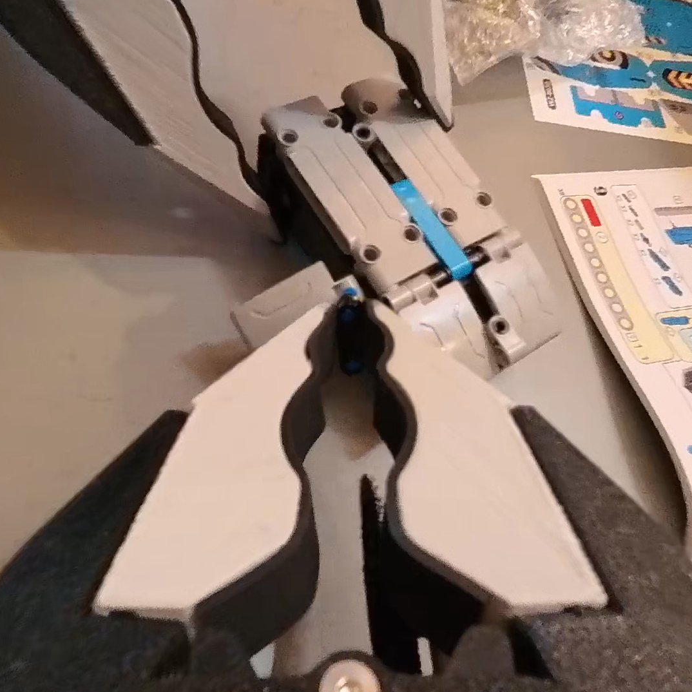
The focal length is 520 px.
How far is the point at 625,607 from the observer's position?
61 mm

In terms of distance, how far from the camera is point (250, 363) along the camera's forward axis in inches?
4.24

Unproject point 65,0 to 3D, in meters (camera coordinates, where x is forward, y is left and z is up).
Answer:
(0.127, 0.065, 0.081)

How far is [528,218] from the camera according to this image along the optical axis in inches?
9.70

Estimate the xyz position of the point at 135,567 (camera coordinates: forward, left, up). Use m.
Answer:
(0.068, 0.027, -0.029)

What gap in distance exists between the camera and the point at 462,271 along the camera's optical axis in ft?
0.550

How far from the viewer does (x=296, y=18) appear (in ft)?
0.862

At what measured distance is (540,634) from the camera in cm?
5.8

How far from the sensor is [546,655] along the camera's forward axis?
0.186 feet

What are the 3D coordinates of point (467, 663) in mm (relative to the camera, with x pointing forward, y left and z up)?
(56, -14, -35)

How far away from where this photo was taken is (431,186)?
176 millimetres

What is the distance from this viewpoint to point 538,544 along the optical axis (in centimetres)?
6.9
